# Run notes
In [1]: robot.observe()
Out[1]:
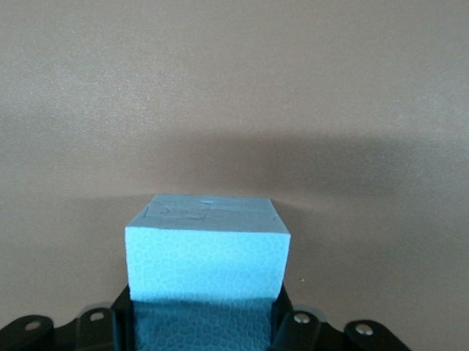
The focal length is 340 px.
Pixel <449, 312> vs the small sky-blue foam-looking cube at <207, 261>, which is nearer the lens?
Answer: the small sky-blue foam-looking cube at <207, 261>
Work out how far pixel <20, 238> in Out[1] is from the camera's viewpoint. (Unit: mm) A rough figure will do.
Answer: 177 mm
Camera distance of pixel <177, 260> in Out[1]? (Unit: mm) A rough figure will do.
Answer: 125 mm
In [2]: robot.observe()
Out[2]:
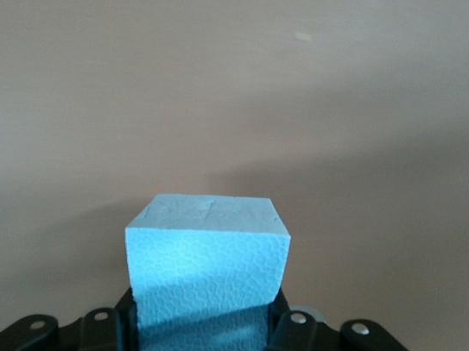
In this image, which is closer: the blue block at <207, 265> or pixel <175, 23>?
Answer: the blue block at <207, 265>
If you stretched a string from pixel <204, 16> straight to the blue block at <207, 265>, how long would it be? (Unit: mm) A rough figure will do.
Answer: 183 mm
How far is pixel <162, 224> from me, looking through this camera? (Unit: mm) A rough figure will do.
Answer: 112 mm
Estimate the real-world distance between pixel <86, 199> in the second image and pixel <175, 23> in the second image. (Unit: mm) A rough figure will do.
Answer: 138 mm
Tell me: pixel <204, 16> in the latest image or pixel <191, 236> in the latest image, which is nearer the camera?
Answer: pixel <191, 236> in the latest image
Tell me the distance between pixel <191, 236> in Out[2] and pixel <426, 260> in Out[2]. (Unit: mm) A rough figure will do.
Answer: 262 mm
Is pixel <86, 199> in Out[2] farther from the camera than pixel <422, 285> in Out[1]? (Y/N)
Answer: Y
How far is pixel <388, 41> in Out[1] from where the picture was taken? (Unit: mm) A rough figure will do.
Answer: 172 mm
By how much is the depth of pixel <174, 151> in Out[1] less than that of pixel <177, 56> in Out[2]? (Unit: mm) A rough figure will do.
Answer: 57 mm
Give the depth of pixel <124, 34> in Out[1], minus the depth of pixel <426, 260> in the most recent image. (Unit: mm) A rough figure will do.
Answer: -125 mm
